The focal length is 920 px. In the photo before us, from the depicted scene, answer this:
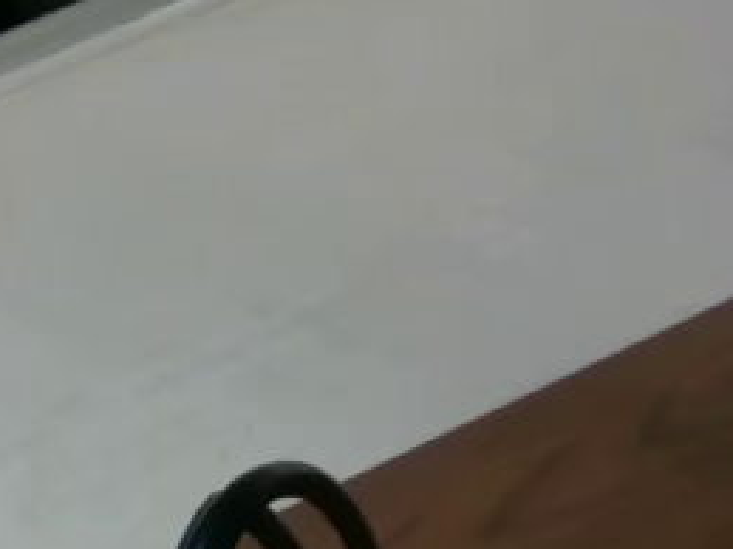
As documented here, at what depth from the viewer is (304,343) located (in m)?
0.63

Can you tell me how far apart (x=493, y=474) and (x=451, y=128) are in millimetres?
240

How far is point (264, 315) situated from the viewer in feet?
2.01

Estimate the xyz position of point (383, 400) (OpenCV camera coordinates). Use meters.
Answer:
(0.009, 0.092, 0.680)

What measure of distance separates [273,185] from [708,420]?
0.34 meters

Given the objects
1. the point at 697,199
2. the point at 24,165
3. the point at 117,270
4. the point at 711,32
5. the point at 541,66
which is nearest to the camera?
the point at 24,165

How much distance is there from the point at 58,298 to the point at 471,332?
11.86 inches

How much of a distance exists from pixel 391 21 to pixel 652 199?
251mm

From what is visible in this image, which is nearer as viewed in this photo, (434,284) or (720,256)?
(434,284)

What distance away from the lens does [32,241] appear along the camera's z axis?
527 mm

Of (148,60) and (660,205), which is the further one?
(660,205)

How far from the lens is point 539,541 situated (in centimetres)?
60.4

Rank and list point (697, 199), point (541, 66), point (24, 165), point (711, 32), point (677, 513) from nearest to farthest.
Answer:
point (24, 165)
point (677, 513)
point (541, 66)
point (711, 32)
point (697, 199)

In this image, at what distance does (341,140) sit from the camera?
0.60 metres

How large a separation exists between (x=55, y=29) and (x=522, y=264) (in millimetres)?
360

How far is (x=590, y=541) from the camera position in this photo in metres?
0.60

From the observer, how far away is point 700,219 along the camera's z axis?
74.8 centimetres

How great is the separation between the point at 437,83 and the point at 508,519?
0.29 metres

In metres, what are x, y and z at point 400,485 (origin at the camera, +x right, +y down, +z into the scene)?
(0.022, 0.153, 0.674)

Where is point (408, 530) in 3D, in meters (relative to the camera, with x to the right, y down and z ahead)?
(0.027, 0.175, 0.634)

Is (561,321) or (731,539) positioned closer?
(731,539)

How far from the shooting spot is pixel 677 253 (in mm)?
751

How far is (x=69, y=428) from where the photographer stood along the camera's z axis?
577 millimetres
